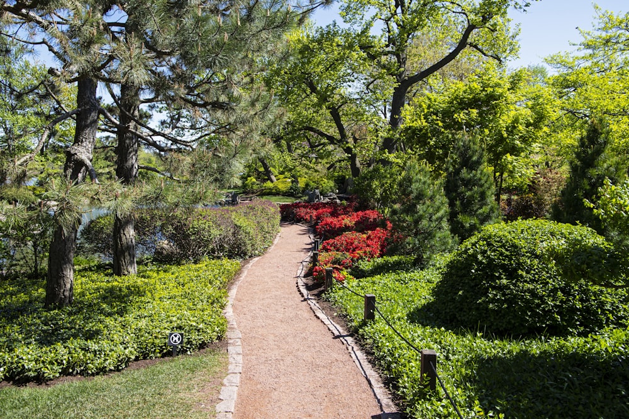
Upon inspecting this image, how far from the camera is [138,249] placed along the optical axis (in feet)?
35.3

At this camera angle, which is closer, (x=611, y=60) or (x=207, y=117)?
(x=207, y=117)

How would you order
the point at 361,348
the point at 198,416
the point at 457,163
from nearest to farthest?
the point at 198,416 → the point at 361,348 → the point at 457,163

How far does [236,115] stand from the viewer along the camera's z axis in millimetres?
7332

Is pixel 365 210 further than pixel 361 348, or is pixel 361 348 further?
pixel 365 210

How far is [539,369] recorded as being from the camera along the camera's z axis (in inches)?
168

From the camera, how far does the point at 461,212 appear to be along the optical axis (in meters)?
10.5

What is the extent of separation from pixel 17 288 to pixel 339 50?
14.7 metres

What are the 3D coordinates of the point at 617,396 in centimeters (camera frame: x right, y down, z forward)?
(276, 170, 362)

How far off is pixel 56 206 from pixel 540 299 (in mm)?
6113

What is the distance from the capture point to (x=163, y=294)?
7.25 meters

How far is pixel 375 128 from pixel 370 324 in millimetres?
12988

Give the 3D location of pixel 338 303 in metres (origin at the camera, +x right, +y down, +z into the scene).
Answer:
(0.47, 1.83, 7.72)

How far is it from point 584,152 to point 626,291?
23.8 ft

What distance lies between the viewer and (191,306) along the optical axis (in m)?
6.79

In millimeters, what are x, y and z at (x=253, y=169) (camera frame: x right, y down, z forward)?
(-5829, -3805, 38250)

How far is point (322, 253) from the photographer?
1047 cm

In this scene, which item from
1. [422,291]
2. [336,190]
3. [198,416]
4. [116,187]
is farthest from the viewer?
[336,190]

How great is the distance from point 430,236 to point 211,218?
19.4 feet

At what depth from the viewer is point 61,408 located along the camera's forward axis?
4.07 meters

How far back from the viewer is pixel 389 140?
18828mm

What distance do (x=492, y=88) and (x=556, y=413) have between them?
11901 millimetres
